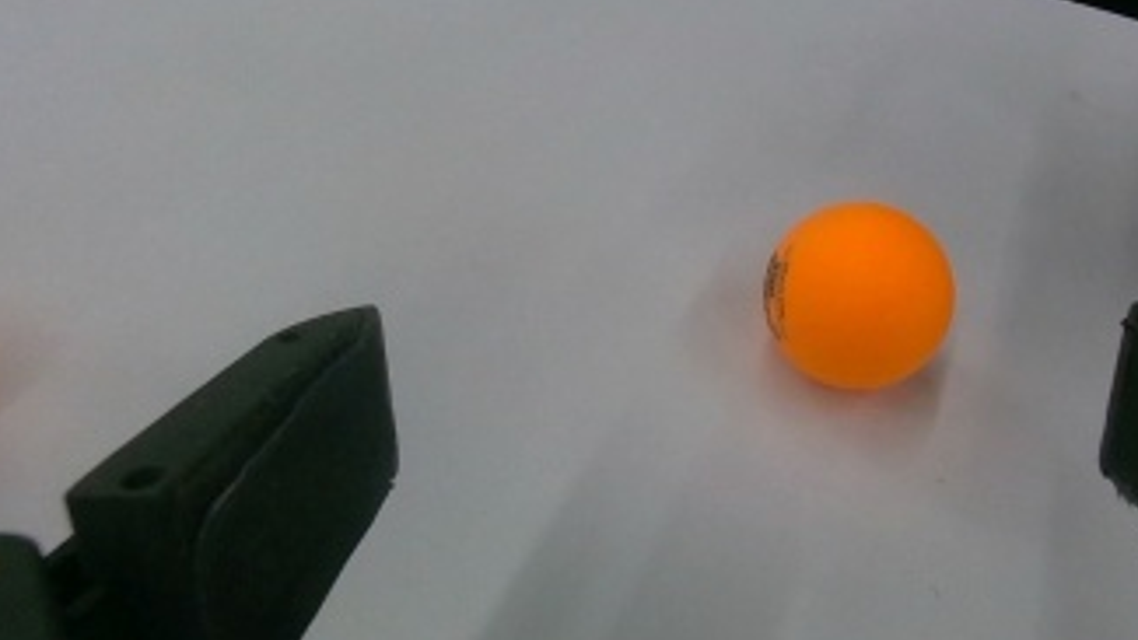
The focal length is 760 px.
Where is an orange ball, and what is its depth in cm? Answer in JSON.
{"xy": [863, 288], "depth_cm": 14.6}
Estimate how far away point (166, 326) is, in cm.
16.4
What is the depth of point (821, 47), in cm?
28.4
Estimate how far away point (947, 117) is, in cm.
25.9
